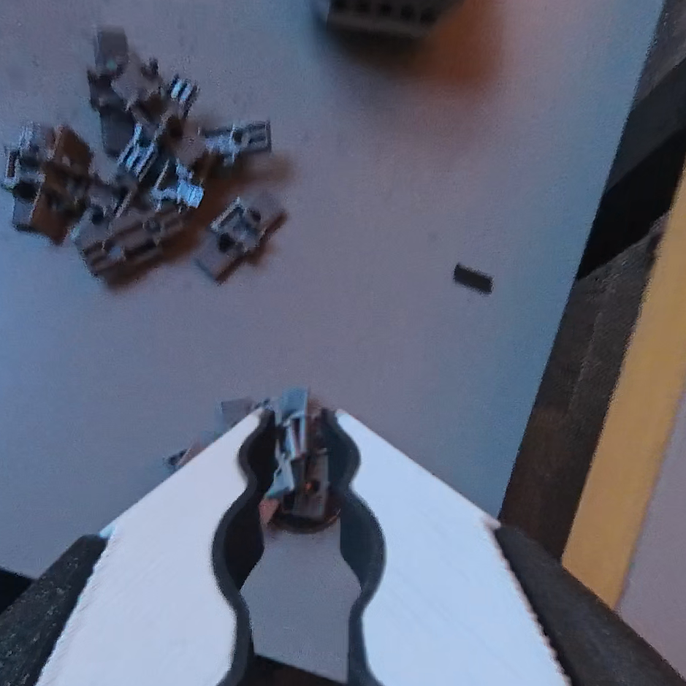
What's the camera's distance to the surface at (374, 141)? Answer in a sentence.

Its depth is about 25.7 cm.

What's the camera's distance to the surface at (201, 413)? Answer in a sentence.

Its depth is about 21.3 cm.

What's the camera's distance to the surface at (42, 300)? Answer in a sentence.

Its depth is about 21.4 cm.

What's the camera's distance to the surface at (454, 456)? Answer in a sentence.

Its depth is about 22.6 cm.

